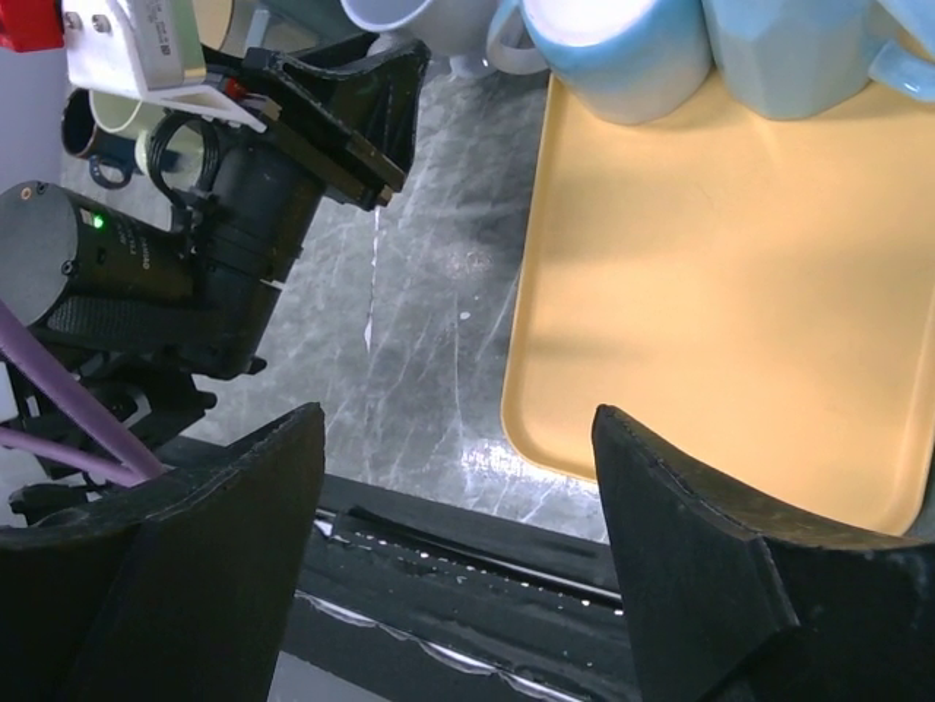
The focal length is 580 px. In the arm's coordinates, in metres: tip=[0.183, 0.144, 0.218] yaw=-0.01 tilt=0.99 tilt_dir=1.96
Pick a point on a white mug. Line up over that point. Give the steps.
White mug: at (449, 28)
Where the gripper would land: (661, 382)
Error right in the picture ≈ -0.102 m
Error up in the picture ≈ 0.204 m
Picture right, in the arm's axes = (cos(yaw), sin(yaw)) = (cos(-0.01), sin(-0.01)) = (1.000, -0.010)
Picture up, in the arm's axes = (-sin(yaw), cos(yaw)) = (0.010, 1.000)
Move = error right * picture right + error up * picture up = -0.102 * (1.000, -0.010) + 0.204 * (0.010, 1.000) = (-0.100, 0.205) m
Target = tip + move = (0.183, 0.144) + (-0.100, 0.205) = (0.083, 0.349) m
Distance to move = sqrt((-0.100)^2 + 0.205^2) = 0.228 m
Lined up before the move (within 0.02 m)? 0.228 >= 0.02, so no
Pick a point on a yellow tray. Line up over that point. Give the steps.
Yellow tray: at (728, 281)
Where the gripper would land: (661, 382)
Error right in the picture ≈ 0.036 m
Error up in the picture ≈ 0.056 m
Picture right, in the arm's axes = (cos(yaw), sin(yaw)) = (cos(-0.01), sin(-0.01)) = (1.000, -0.010)
Picture up, in the arm's axes = (-sin(yaw), cos(yaw)) = (0.010, 1.000)
Move = error right * picture right + error up * picture up = 0.036 * (1.000, -0.010) + 0.056 * (0.010, 1.000) = (0.037, 0.056) m
Target = tip + move = (0.183, 0.144) + (0.037, 0.056) = (0.220, 0.200) m
Distance to move = sqrt(0.037^2 + 0.056^2) = 0.067 m
Lined up before the move (within 0.02 m)? 0.067 >= 0.02, so no
